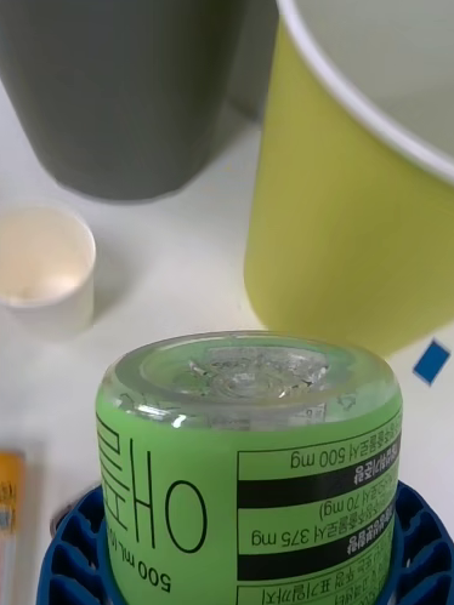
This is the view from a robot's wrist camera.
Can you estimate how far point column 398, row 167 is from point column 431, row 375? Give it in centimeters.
25.8 centimeters

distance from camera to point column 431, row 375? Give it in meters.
Roughly 0.374 meters.

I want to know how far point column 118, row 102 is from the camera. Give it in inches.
Roughly 12.2 inches.

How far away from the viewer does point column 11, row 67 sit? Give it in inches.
Roughly 12.2 inches.

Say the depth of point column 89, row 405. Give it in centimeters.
Maybe 32.8 centimeters.

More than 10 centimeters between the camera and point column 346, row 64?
Yes.

